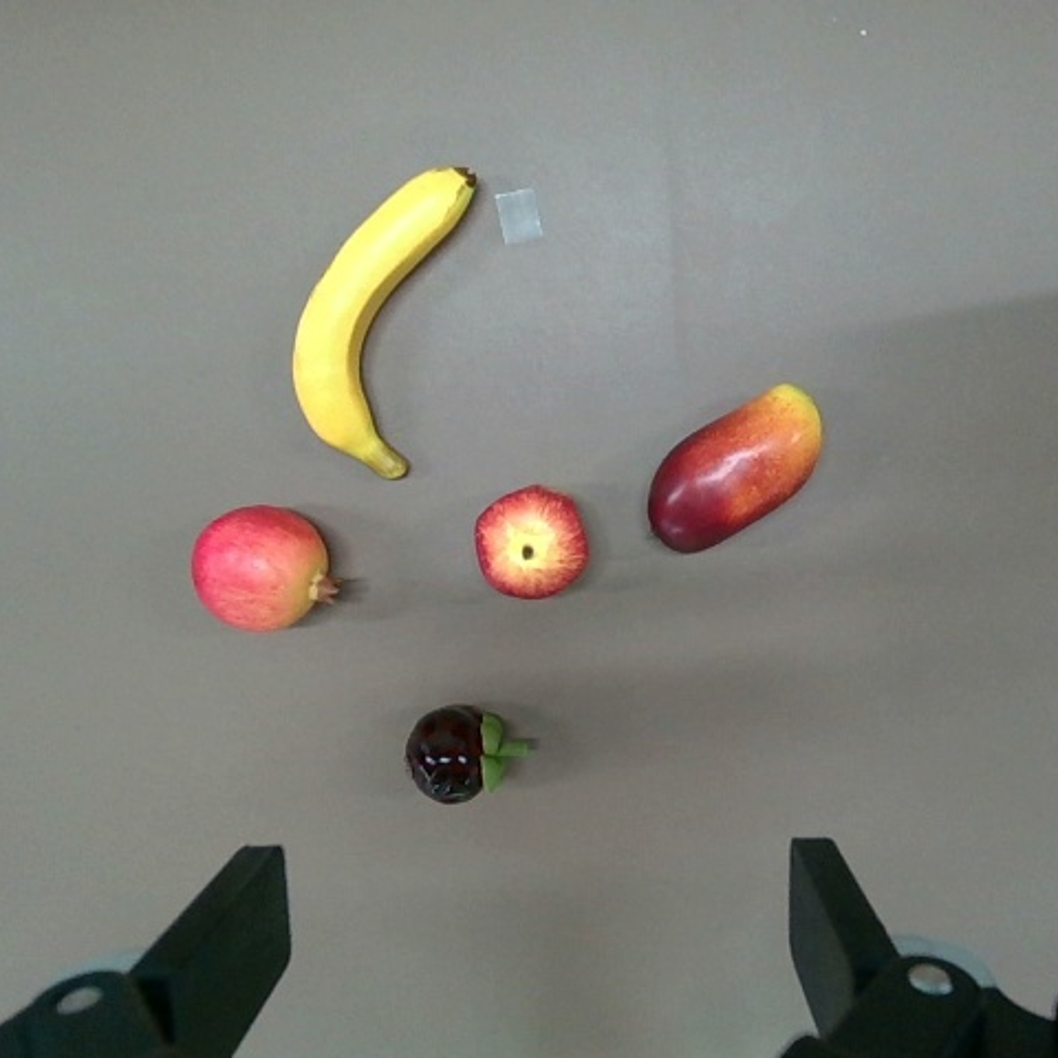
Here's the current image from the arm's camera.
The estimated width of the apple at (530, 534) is six centimetres.
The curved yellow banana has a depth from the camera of fifty centimetres.
